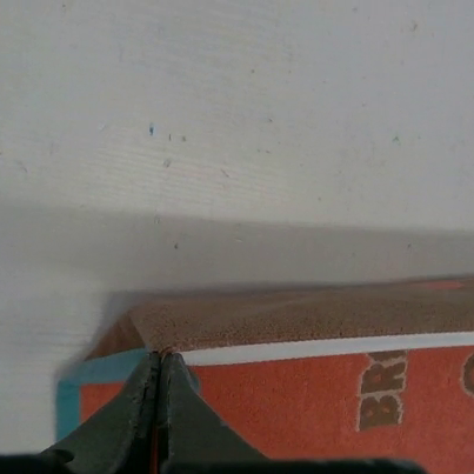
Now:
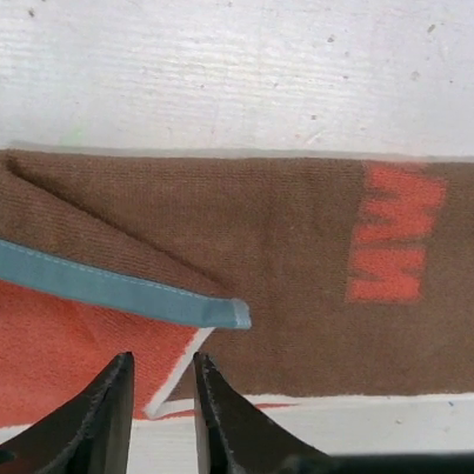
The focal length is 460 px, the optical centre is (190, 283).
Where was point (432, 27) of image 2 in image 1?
[409, 245]
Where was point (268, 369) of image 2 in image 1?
out of view
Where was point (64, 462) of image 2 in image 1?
on the gripper
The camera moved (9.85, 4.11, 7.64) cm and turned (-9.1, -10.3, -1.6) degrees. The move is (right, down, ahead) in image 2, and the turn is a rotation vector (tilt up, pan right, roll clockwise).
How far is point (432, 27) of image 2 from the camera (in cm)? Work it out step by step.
In image 1: (409, 245)
Lens distortion: small
Corrected for the turn = (409, 245) rotated by (9.1, 10.3, 1.6) degrees = (532, 169)
Disparity in y = 169 − 27 = 142 px
Pixels from centre = 169 − 283 = -114 px
Depth = (focal length × move down − pixels from centre × move ahead) / disparity = (460 × 4.11 − (-114) × 7.64) / 142 = (1890.6 − (-870.96)) / 142 = 2761.56 / 142 = 19.4 cm
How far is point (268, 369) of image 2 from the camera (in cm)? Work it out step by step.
In image 1: out of view, so can't triangulate
Estimated depth ≈ 22.9 cm
